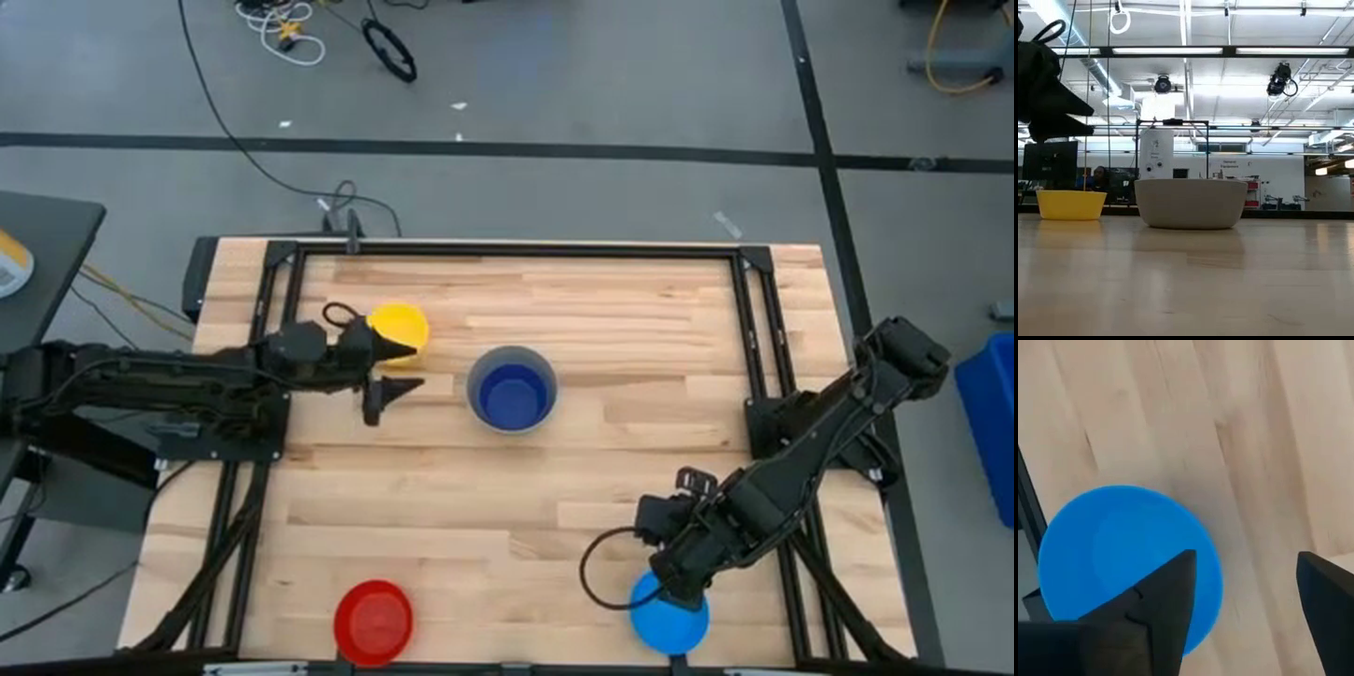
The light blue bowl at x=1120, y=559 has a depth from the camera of 23.8 cm.
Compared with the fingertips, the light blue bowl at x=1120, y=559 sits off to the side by 9.3 cm left.
